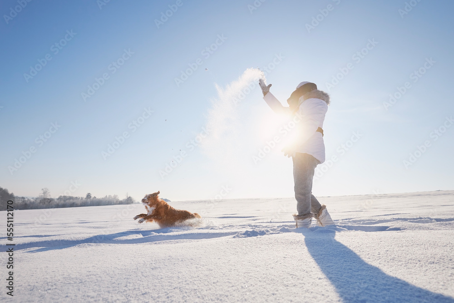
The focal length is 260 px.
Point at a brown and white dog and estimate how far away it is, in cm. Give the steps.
Position in the image: (163, 212)
Endpoints: (142, 203), (200, 218)
Span in the image = sqrt((200 - 142)^2 + (218 - 203)^2) = 60 px
Actual span: about 81.4 cm
Distance = focal length * actual span / span in the image = 260 * 81.4 / 60 = 352.7 cm
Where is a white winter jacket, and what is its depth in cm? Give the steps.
Position in the image: (308, 121)
Endpoints: (299, 98), (324, 161)
Span in the image = sqrt((324 - 299)^2 + (161 - 98)^2) = 68 px
Actual span: about 74.3 cm
Distance = focal length * actual span / span in the image = 260 * 74.3 / 68 = 284.1 cm
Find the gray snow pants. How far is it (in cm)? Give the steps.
Position in the image: (305, 183)
Endpoints: (303, 153), (307, 214)
Span in the image = sqrt((307 - 303)^2 + (214 - 153)^2) = 61 px
Actual span: about 65.0 cm
Distance = focal length * actual span / span in the image = 260 * 65.0 / 61 = 277.0 cm
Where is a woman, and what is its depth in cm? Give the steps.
Position in the image: (305, 147)
Endpoints: (299, 83), (309, 226)
Span in the image = sqrt((309 - 299)^2 + (226 - 83)^2) = 143 px
Actual span: about 157.6 cm
Distance = focal length * actual span / span in the image = 260 * 157.6 / 143 = 286.5 cm
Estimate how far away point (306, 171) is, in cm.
278.8
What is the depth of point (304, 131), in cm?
285.1
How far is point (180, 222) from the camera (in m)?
3.441
